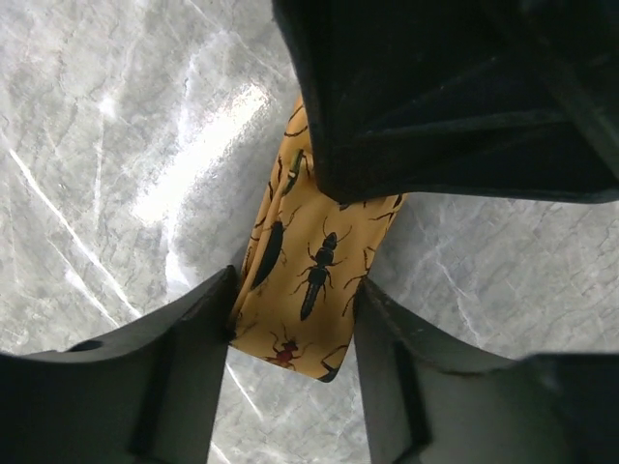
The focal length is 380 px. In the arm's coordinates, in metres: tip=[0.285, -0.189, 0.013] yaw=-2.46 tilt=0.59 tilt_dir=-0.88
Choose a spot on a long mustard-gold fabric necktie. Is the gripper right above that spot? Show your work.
Long mustard-gold fabric necktie: pixel (312, 246)
Spot straight below the gripper: (293, 279)
Error right in the picture ~ 0.008 m
Error up in the picture ~ 0.021 m
Picture right, in the arm's axes = (cos(yaw), sin(yaw)) = (cos(-2.46), sin(-2.46)) = (-0.777, -0.630)
Picture up, in the arm's axes = (-sin(yaw), cos(yaw)) = (0.630, -0.777)
Move = error right * picture right + error up * picture up = 0.008 * (-0.777, -0.630) + 0.021 * (0.630, -0.777) = (0.007, -0.021) m
New position = tip + move = (0.285, -0.189) + (0.007, -0.021) = (0.292, -0.210) m
Distance to move = sqrt(0.007**2 + (-0.021)**2) = 0.022 m
Lined up (within 0.02 m)? 0.022 >= 0.02, so no
